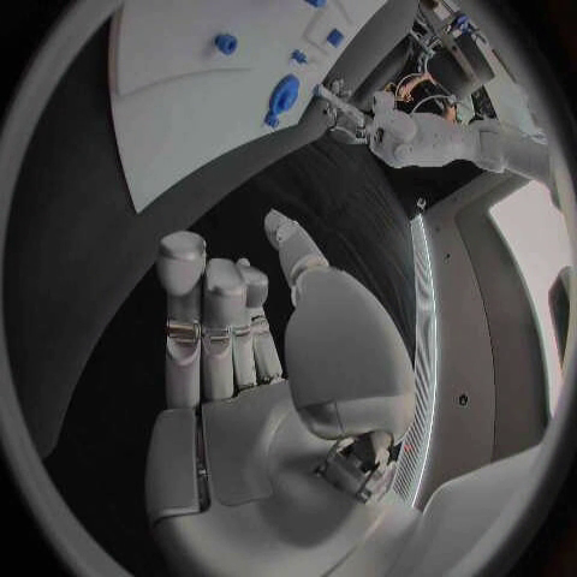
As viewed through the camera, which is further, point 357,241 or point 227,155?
point 357,241

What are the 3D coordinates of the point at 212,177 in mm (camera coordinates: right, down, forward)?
(-124, -151, 238)

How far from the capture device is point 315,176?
3.491 feet

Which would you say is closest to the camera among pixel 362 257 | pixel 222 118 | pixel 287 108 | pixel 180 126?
pixel 180 126

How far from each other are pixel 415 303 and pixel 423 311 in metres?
0.15

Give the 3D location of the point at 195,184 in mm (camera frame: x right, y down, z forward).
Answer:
(-139, -129, 212)

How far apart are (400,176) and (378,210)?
50.58 inches

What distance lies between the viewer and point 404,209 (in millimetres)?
2156

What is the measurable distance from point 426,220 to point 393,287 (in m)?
1.70

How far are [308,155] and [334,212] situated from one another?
0.43 m

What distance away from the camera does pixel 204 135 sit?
146 millimetres

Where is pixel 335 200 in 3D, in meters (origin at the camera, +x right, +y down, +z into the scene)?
(0.386, -0.524, 1.117)

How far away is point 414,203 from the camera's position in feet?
6.84

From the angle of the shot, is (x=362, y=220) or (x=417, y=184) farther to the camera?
(x=417, y=184)

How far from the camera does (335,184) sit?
3.870 ft

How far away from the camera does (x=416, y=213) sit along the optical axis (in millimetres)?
2139

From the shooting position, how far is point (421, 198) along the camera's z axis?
196.8 centimetres

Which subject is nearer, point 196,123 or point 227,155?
point 196,123

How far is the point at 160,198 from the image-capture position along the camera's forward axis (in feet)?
0.54

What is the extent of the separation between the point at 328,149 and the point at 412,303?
1529mm

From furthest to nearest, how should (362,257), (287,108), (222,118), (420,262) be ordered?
(420,262), (362,257), (287,108), (222,118)

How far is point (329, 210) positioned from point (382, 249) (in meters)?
0.67

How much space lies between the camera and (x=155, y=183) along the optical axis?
0.427ft
